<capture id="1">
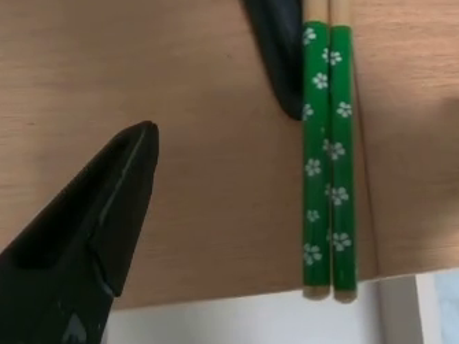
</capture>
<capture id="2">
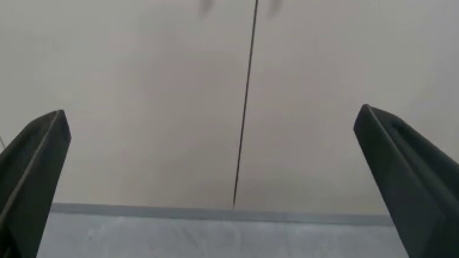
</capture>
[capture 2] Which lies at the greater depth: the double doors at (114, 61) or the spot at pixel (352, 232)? the spot at pixel (352, 232)
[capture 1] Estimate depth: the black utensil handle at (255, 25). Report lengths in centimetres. approximately 14.5 cm
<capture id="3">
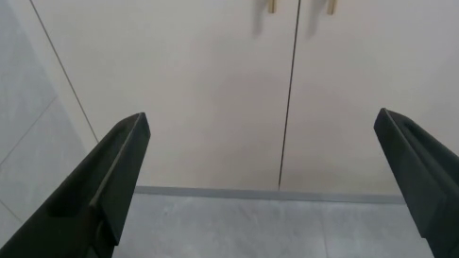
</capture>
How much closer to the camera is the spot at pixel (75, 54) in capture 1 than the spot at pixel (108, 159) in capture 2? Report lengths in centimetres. 47.0 cm
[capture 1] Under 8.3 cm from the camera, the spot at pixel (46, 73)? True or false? false
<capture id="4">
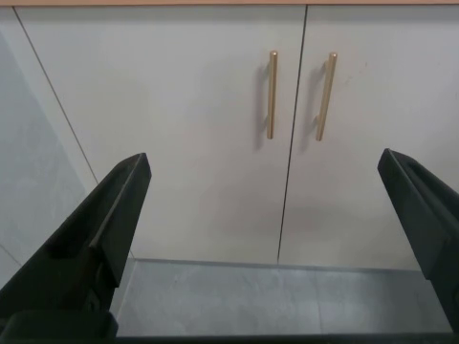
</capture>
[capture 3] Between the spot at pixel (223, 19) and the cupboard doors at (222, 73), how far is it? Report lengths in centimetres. approximately 9.2 cm
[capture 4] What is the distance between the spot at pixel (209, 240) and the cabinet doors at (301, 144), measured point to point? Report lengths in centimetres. approximately 35.5 cm
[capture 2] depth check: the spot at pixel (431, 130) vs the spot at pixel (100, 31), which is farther the spot at pixel (431, 130)
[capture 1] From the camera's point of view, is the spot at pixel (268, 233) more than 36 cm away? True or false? false
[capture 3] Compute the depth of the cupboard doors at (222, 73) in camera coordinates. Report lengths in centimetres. approximately 51.0 cm
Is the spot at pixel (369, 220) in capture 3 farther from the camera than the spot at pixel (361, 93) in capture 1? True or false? true
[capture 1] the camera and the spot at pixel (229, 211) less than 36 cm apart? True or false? true
